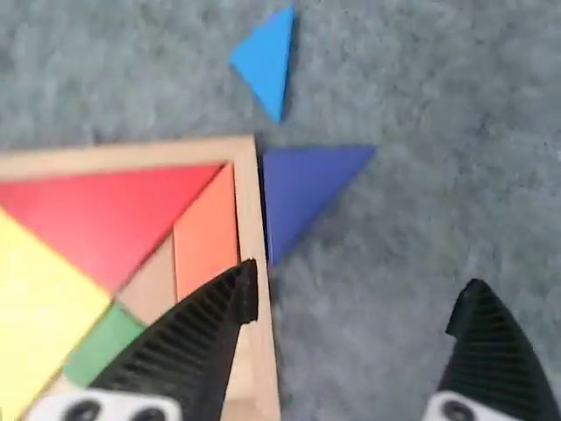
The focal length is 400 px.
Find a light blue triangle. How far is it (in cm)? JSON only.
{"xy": [267, 59], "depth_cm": 16.3}
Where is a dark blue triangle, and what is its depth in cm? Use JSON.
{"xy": [302, 183], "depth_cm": 16.5}
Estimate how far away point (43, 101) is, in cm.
16.5
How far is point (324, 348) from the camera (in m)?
0.18
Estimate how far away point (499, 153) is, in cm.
18.1
